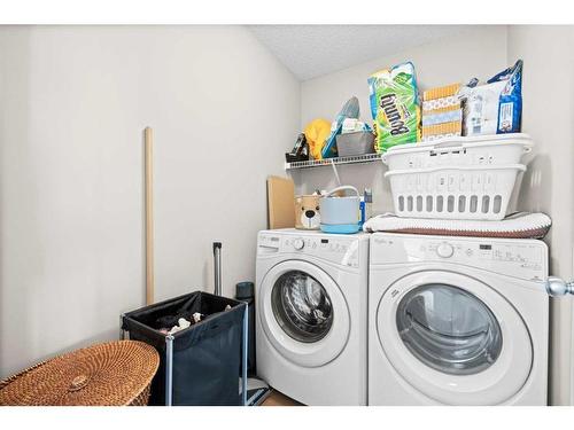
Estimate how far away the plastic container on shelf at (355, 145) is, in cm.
170.1
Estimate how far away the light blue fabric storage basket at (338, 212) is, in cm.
131.9
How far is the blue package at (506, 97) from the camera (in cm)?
112.9
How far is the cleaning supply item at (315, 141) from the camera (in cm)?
195.9
